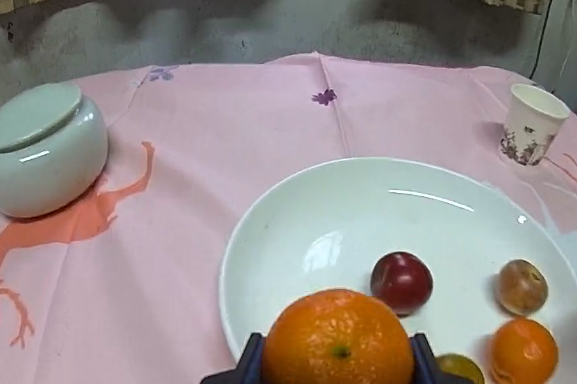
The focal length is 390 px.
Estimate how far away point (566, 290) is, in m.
0.261
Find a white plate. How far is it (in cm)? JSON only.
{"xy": [336, 207], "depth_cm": 31.0}
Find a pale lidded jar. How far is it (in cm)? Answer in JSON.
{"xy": [41, 150], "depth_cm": 24.6}
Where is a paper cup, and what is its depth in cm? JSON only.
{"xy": [532, 125], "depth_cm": 36.3}
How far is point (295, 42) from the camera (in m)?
0.900
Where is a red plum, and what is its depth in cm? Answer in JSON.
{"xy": [401, 281], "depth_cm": 23.6}
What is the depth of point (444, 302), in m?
0.270
